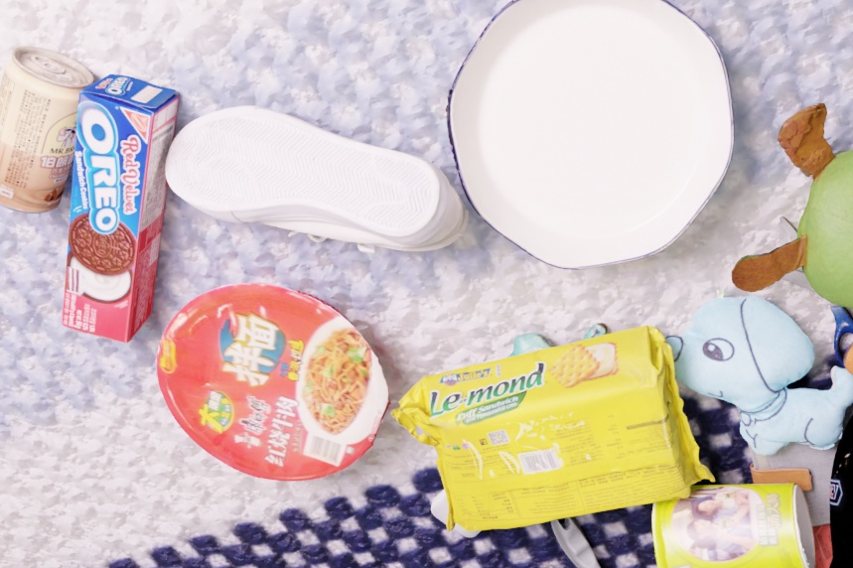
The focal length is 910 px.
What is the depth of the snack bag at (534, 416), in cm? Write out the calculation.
Opposite edges: (393, 416), (671, 353)
Physical span ≈ 24.2 cm
Span in the image = √((671 - 393)² + (416 - 353)²) = 285 px
Depth = focal length · physical span / span in the image = 910 · 24.2 / 285 = 77.3 cm
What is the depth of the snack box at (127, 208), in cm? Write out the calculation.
Opposite edges: (132, 78), (97, 335)
Physical span ≈ 20.7 cm
Span in the image = √((132 - 97)² + (335 - 78)²) = 259 px
Depth = focal length · physical span / span in the image = 910 · 20.7 / 259 = 72.7 cm
